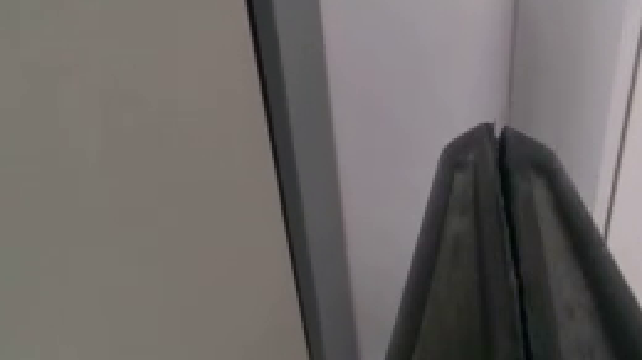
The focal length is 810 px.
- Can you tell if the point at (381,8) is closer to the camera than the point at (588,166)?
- No.
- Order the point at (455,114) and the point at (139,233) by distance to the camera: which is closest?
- The point at (139,233).
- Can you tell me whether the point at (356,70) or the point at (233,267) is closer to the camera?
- The point at (233,267).
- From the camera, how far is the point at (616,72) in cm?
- 38.3 cm.
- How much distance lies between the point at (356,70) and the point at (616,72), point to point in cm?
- 35.3 cm.
